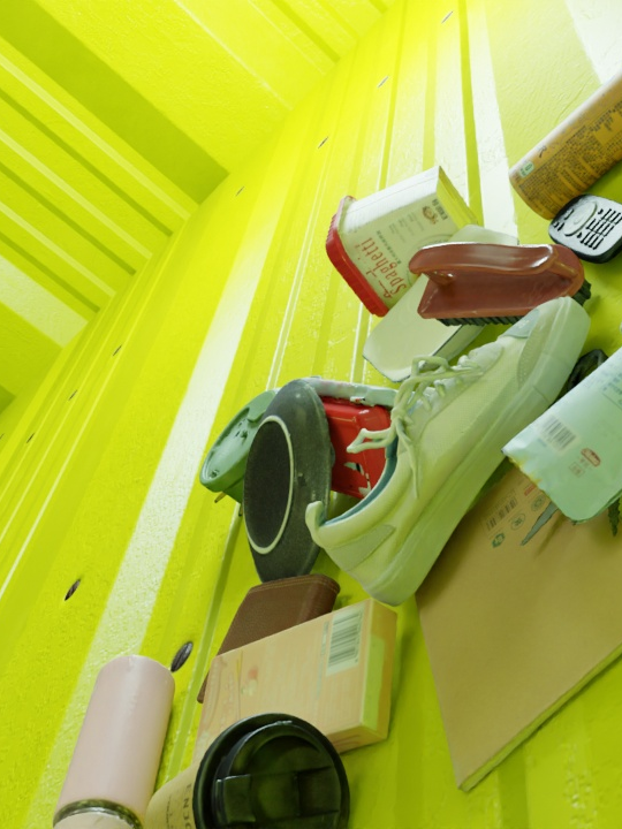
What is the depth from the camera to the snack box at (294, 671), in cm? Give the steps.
Opposite edges: (206, 680), (393, 680)
Actual span parallel to the image plane ≈ 12.0 cm
Apparent span = 393 − 206 = 187 px
Focal length ≈ 1060 px
Depth = focal length × actual span ÷ apparent span = 1060 × 12.0 ÷ 187 = 68.0 cm
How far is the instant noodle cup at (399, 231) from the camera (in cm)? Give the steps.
Opposite edges: (444, 171), (341, 277)
Actual span parallel to the image plane ≈ 14.6 cm
Apparent span = √((444 − 341)² + (277 − 171)²) = 148 px
Depth = focal length × actual span ÷ apparent span = 1060 × 14.6 ÷ 148 = 104.6 cm
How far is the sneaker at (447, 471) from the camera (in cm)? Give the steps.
Opposite edges: (563, 297), (351, 579)
Actual span parallel to the image plane ≈ 23.4 cm
Apparent span = √((563 − 351)² + (579 − 297)²) = 353 px
Depth = focal length × actual span ÷ apparent span = 1060 × 23.4 ÷ 353 = 70.3 cm
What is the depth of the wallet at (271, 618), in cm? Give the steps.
Opposite edges: (228, 629), (339, 586)
Actual span parallel to the image plane ≈ 8.8 cm
Apparent span = √((339 − 228)² + (629 − 586)²) = 119 px
Depth = focal length × actual span ÷ apparent span = 1060 × 8.8 ÷ 119 = 78.4 cm
